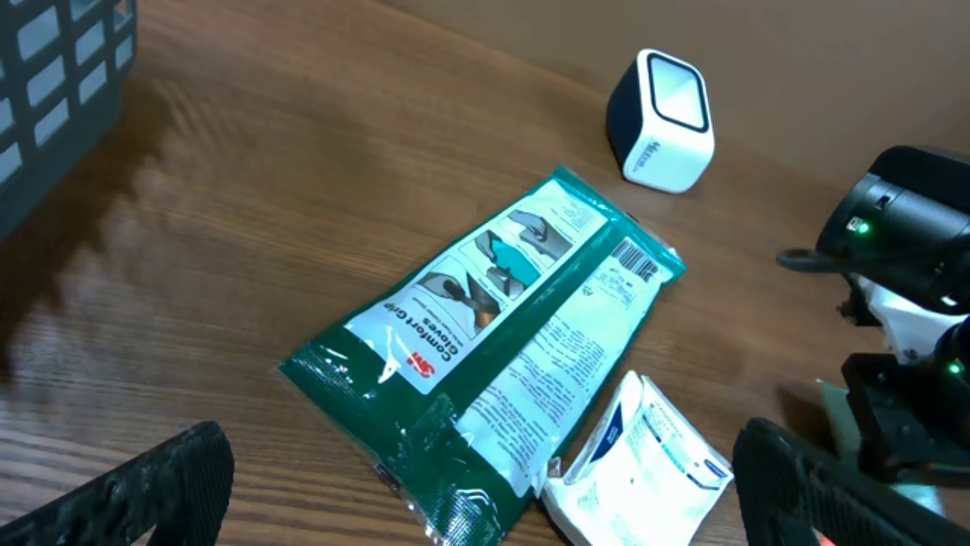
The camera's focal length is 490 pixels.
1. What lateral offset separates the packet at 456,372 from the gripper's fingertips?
Left 1.5 centimetres
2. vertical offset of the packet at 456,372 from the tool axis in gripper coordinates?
Down 9.4 centimetres
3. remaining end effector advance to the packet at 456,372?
About 14.7 centimetres
